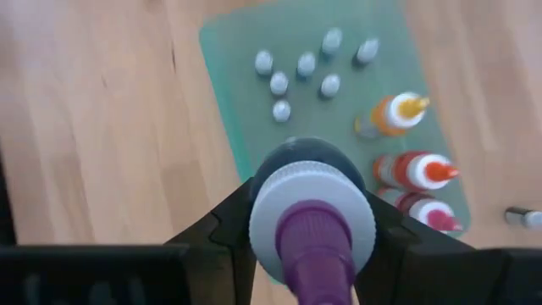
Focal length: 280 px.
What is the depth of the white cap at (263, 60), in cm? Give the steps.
True size ≈ 2.7 cm
Edge pixels: (263, 50), (263, 74)
Size in pixels = 74 - 50 = 24 px
Depth = focal length * true size / size in pixels = 280 * 2.7 / 24 = 31.5 cm
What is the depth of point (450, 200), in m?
0.316
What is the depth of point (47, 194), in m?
0.326
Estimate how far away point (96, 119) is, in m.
0.332
